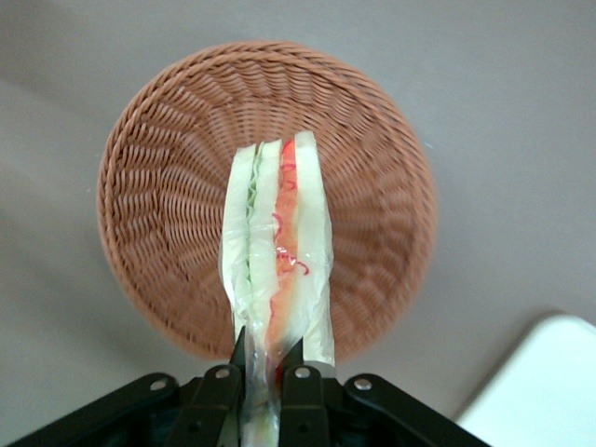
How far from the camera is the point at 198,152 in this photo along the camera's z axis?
34.0 cm

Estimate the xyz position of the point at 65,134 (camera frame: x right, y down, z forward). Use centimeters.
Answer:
(-23.5, -9.4, 35.8)

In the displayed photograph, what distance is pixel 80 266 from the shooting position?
39.3cm

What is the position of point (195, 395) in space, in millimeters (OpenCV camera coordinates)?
(-31, 50, 107)

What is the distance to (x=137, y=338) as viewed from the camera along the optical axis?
41.0 centimetres

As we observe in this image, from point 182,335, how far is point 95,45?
0.285m

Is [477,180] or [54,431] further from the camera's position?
[477,180]

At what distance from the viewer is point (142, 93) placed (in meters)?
0.289

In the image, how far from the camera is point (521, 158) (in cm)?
33.0

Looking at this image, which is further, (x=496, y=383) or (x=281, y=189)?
(x=496, y=383)

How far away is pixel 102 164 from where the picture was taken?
307 mm

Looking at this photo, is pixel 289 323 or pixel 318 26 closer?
pixel 289 323

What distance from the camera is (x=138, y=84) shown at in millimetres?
341

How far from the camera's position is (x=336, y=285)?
36.2cm

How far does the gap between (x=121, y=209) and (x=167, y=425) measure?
0.266 metres

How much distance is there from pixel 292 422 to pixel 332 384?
33mm

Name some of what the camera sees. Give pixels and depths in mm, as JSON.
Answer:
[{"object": "sandwich", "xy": [278, 256], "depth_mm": 155}, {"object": "empty basket", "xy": [168, 186], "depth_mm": 352}]

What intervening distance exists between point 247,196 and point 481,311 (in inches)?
11.96
